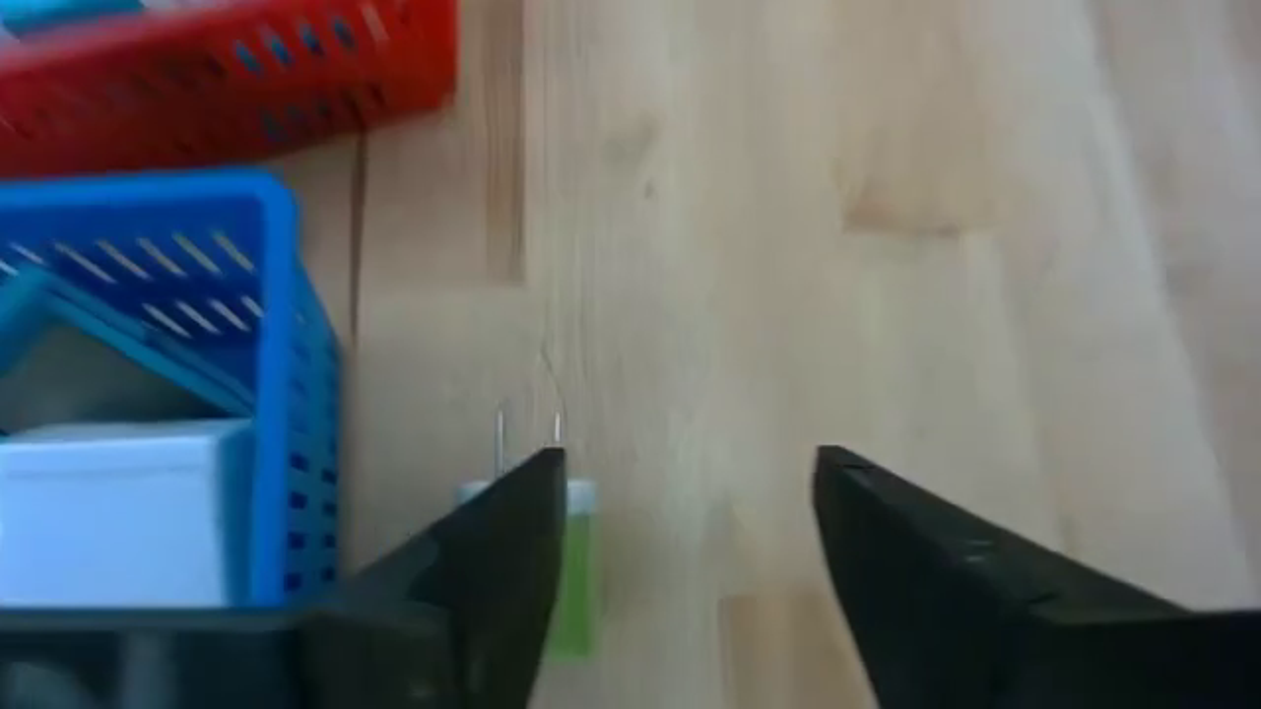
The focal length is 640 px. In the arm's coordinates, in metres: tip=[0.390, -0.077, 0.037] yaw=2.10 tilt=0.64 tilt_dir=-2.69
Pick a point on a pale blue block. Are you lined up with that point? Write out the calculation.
Pale blue block: pixel (125, 493)
Spot straight below the gripper: (666, 496)
Gap right in the image ≈ -0.089 m
Gap up in the image ≈ -0.004 m
Image right, in the arm's axes = (cos(yaw), sin(yaw)) = (cos(2.10), sin(2.10)) = (-0.505, 0.863)
Image up, in the arm's axes = (-sin(yaw), cos(yaw)) = (-0.863, -0.505)
Move = gap right * image right + gap up * image up = -0.089 * (-0.505, 0.863) + (-0.004) * (-0.863, -0.505) = (0.048, -0.075) m
Target = tip + move = (0.390, -0.077) + (0.048, -0.075) = (0.438, -0.152) m
Distance to move = sqrt(0.048^2 + (-0.075)^2) = 0.089 m
Lined up (within 0.02 m)? 0.089 >= 0.02, so no
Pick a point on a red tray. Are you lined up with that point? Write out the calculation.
Red tray: pixel (217, 85)
Spot straight below the gripper: (666, 496)
Gap right in the image ≈ -0.107 m
Gap up in the image ≈ 0.092 m
Image right, in the arm's axes = (cos(yaw), sin(yaw)) = (cos(2.10), sin(2.10)) = (-0.505, 0.863)
Image up, in the arm's axes = (-sin(yaw), cos(yaw)) = (-0.863, -0.505)
Move = gap right * image right + gap up * image up = -0.107 * (-0.505, 0.863) + 0.092 * (-0.863, -0.505) = (-0.025, -0.139) m
Target = tip + move = (0.390, -0.077) + (-0.025, -0.139) = (0.365, -0.216) m
Distance to move = sqrt((-0.025)^2 + (-0.139)^2) = 0.141 m
Lined up (within 0.02 m)? 0.141 >= 0.02, so no
